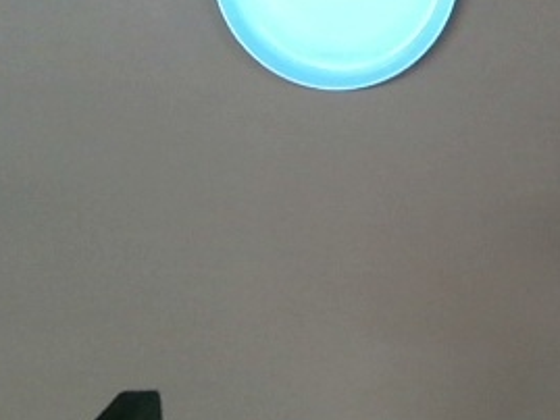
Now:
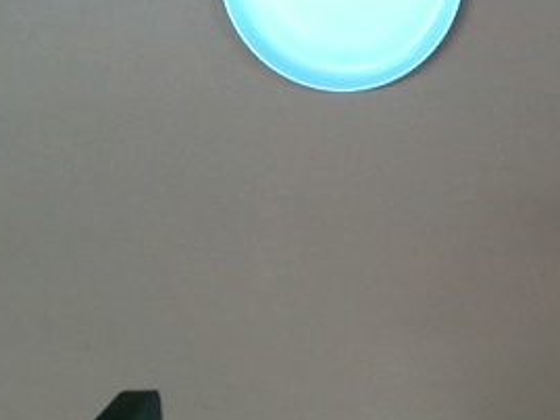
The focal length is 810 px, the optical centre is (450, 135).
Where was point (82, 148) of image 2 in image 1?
[61, 127]
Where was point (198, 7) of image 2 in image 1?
out of view
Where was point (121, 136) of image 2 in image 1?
[102, 117]
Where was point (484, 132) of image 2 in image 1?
[467, 140]
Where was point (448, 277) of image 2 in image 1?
[421, 283]
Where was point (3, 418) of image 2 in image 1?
out of view
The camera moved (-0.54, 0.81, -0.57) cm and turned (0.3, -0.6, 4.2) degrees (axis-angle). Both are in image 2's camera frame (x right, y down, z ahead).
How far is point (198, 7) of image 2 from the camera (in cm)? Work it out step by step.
Same point in image 1: out of view, so can't triangulate
Depth ≈ 63.1 cm
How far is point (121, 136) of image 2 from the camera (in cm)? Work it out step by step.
Same point in image 1: (102, 117)
Lens distortion: small
With the camera's turn undone = (102, 117) rotated by (-0.3, 0.6, -4.2) degrees = (112, 146)
Shift in y = 146 - 136 = 10 px
Pixels from centre = 146 - 135 = 11 px
Depth = (focal length * move down - pixels from centre * move ahead) / shift = (810 * 0.81 - 11 * (-0.57)) / 10 = (656.1 - (-6.27)) / 10 = 662.37 / 10 = 66.2 cm
